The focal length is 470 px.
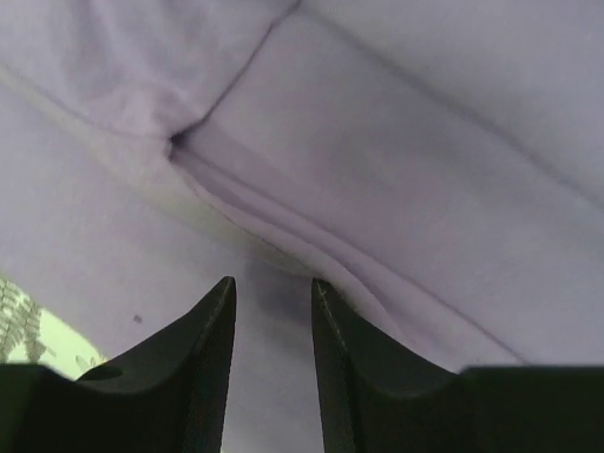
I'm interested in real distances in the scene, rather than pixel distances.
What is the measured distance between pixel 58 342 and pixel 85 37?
130 millimetres

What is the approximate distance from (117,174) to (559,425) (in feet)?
0.552

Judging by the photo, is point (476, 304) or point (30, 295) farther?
point (30, 295)

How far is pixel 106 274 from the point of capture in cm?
18.3

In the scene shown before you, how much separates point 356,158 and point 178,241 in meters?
0.073

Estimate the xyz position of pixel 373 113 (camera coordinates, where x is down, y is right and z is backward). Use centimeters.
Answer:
(-3.6, 2.3, -15.1)

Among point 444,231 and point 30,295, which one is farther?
point 30,295

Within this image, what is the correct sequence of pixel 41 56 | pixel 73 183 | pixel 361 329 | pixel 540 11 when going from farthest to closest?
pixel 73 183 > pixel 41 56 > pixel 540 11 > pixel 361 329

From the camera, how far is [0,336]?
0.207 m

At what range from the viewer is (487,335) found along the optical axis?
15.7 centimetres

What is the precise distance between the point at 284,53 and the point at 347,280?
7.9 cm

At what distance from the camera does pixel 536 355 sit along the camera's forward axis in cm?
15.4

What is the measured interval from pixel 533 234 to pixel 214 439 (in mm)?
112

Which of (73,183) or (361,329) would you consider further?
(73,183)

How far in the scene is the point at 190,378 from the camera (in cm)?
7.4

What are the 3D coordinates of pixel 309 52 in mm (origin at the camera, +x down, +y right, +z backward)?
(-57, 2, -152)

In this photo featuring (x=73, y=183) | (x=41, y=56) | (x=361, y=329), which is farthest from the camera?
(x=73, y=183)

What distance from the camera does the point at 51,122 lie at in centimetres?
17.6

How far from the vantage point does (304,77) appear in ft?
0.506

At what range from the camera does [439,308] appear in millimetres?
158

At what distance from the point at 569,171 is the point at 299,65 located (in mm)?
90

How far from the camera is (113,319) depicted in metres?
0.187

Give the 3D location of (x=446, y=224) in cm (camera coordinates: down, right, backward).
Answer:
(-0.1, 4.7, -15.3)
